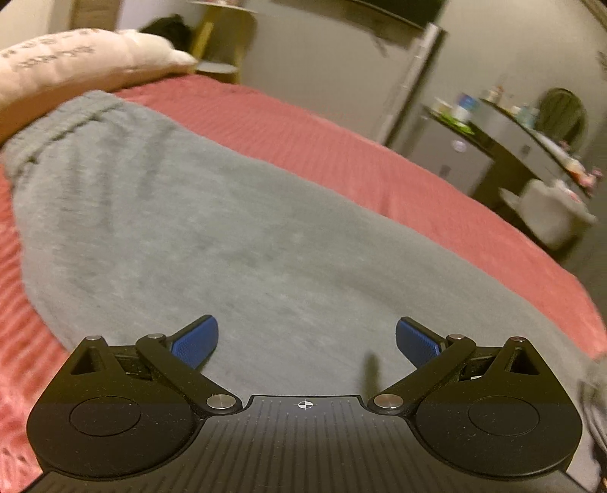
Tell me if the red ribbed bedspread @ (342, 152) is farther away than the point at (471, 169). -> No
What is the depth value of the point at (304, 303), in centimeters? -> 19.3 cm
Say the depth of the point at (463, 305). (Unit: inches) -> 9.4 in
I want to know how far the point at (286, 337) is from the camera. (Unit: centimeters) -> 16.8 cm
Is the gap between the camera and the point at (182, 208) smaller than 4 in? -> No
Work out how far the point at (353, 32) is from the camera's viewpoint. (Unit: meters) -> 1.360 m
